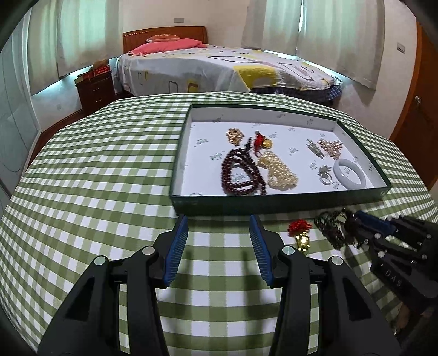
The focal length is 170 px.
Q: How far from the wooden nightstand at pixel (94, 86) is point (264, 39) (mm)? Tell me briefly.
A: Straight line: 1992 mm.
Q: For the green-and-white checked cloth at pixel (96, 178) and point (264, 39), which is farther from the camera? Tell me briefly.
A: Farther: point (264, 39)
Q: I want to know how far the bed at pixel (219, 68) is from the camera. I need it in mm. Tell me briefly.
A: Estimated at 494 mm.
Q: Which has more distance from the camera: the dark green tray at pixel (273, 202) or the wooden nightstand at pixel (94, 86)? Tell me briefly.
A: That would be the wooden nightstand.
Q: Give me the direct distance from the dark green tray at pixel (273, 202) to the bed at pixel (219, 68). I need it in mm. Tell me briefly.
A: Straight line: 523 mm.
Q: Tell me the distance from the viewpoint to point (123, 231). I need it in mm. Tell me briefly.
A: It's roughly 149 mm from the lens.
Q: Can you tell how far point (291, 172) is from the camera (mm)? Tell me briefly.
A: The camera is 209 mm from point (291, 172).
